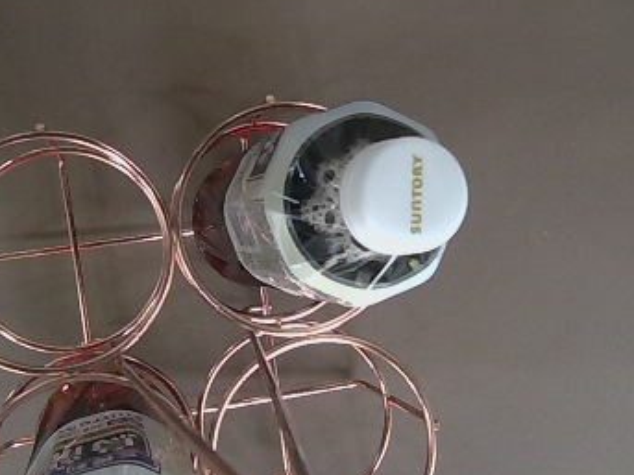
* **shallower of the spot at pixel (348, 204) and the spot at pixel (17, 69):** The spot at pixel (348, 204)
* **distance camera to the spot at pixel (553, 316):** 17.5 inches
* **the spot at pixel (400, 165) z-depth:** 8.8 inches
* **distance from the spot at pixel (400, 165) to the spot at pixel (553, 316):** 9.9 inches
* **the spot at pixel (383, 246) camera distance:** 9.0 inches
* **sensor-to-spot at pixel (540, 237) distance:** 17.5 inches
